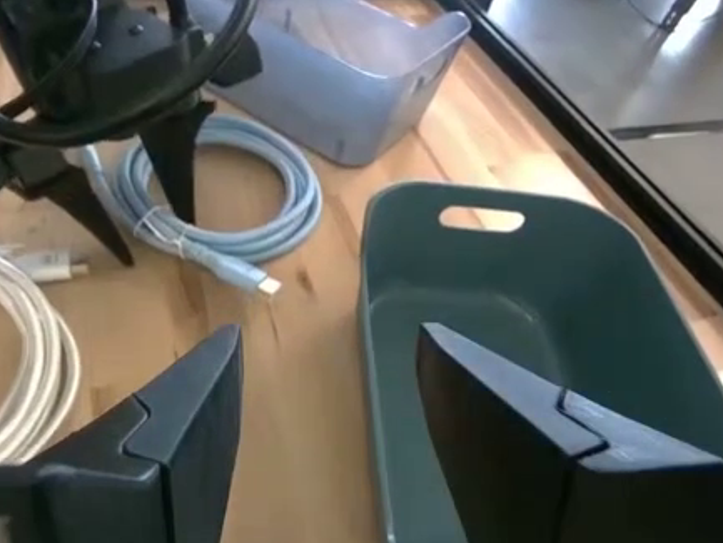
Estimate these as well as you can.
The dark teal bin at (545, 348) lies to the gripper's right.
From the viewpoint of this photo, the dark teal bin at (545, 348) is 316 mm away.
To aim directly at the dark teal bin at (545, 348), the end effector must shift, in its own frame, down.
